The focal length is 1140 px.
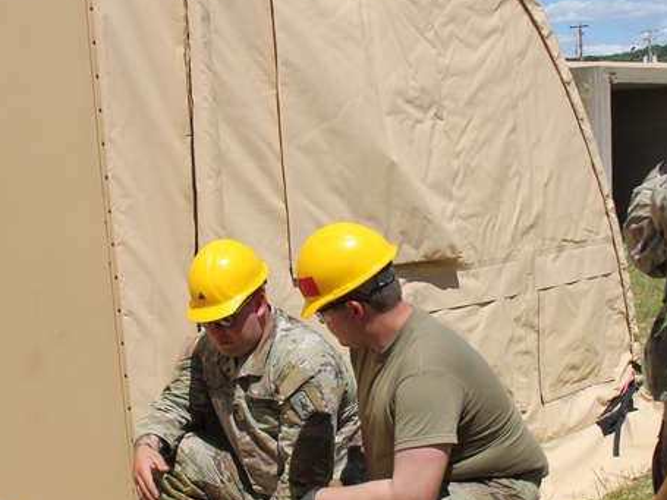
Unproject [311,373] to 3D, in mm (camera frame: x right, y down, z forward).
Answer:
(-71, 403, 3700)

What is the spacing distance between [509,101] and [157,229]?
187 cm

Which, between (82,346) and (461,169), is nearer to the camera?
(82,346)

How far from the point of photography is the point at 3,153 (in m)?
3.66

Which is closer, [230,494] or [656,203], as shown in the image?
[656,203]

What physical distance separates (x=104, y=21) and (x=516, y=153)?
206 centimetres

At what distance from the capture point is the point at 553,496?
5.08 meters

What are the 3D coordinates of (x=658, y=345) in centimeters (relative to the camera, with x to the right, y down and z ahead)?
(88, 26, 304)

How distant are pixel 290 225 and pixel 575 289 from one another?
1.81 meters

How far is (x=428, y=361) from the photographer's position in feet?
10.8

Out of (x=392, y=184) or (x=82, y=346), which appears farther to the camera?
(x=392, y=184)

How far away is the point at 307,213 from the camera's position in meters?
4.33

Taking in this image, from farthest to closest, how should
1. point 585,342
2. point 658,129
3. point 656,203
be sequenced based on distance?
point 658,129 > point 585,342 > point 656,203

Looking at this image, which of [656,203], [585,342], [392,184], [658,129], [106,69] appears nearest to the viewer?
[656,203]

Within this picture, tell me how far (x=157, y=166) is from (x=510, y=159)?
1.79 m

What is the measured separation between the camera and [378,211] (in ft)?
14.9

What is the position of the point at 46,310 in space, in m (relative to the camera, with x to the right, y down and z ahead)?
(-0.95, 0.20, 3.77)

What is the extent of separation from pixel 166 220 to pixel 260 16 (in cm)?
83

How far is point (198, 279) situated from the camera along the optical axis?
3688 millimetres

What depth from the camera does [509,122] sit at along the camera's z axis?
5.08 m

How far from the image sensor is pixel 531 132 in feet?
17.2

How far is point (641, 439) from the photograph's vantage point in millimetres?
5572

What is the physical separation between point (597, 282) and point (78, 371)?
2.82m
